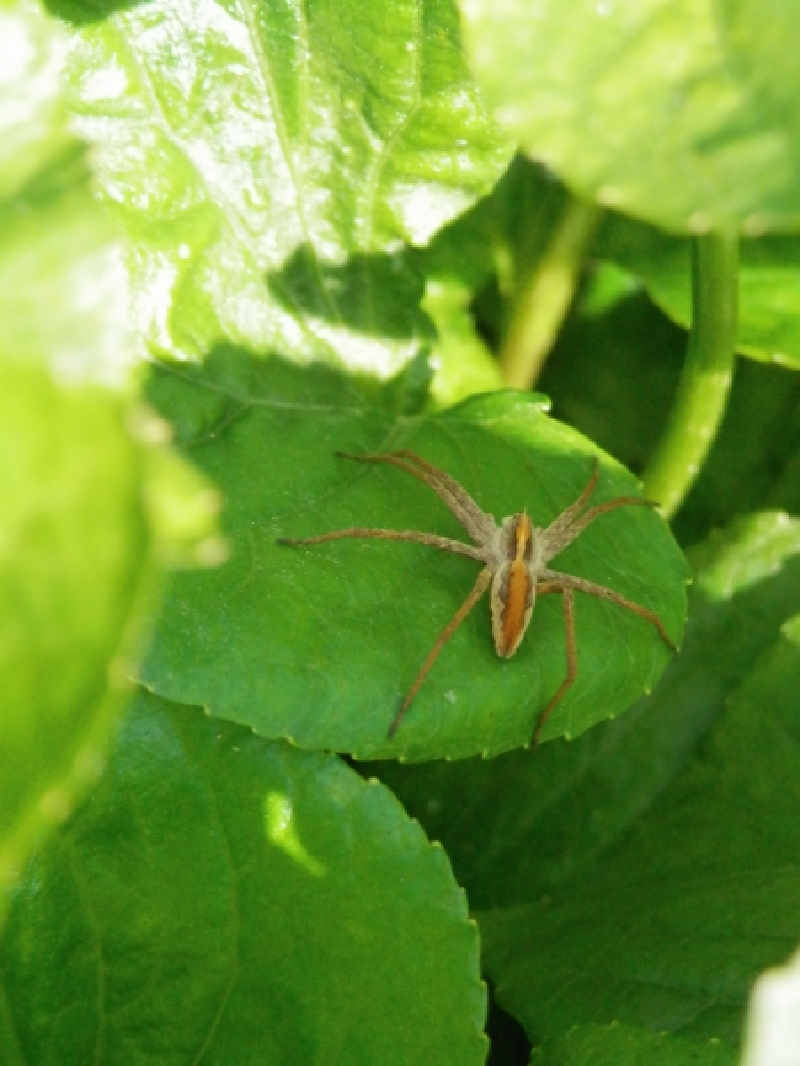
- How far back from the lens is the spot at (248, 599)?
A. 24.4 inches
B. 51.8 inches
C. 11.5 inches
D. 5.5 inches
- D
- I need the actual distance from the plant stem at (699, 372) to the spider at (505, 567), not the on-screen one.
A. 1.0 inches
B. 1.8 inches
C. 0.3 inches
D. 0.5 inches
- A
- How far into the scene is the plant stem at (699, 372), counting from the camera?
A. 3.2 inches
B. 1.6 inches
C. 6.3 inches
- C
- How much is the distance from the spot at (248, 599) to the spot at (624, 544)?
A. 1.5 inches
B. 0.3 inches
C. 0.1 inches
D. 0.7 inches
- A
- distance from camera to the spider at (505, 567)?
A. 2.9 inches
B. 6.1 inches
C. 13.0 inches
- B
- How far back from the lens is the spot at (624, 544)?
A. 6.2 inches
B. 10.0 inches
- A
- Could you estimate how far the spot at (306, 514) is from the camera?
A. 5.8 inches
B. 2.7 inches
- A
